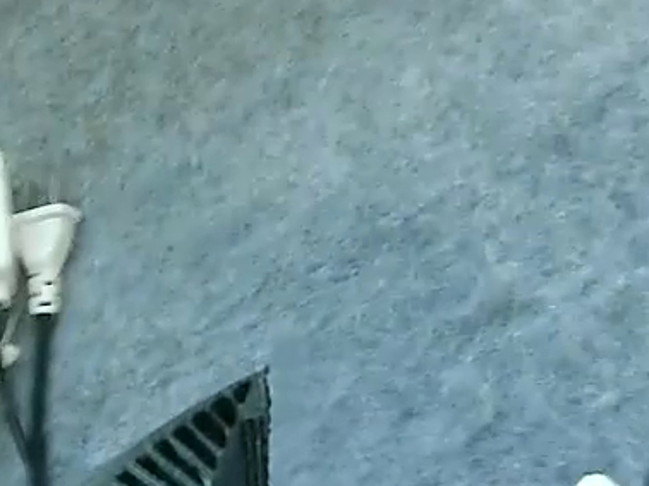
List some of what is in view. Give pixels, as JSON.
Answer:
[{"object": "cords", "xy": [38, 431]}]

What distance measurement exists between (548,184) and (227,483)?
0.563 ft

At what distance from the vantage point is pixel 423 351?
0.794 ft

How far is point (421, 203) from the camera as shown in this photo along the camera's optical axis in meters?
0.26

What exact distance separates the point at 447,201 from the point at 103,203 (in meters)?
0.14

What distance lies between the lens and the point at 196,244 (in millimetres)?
288

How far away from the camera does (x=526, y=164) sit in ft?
0.84

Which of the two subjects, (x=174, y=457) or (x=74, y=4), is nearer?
(x=174, y=457)

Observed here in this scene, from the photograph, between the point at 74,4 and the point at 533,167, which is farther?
the point at 74,4

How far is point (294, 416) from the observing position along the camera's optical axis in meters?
0.25

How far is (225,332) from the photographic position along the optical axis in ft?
0.88

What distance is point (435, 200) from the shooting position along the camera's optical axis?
0.858 ft

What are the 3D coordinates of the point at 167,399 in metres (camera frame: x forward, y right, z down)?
(0.266, -0.055, 0.054)

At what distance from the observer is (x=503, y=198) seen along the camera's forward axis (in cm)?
25.3

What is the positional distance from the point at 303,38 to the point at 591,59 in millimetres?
109

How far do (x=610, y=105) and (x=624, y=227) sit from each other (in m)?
0.04

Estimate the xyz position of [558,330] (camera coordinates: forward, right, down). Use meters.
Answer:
(0.230, 0.069, 0.026)

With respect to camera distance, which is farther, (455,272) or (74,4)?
(74,4)
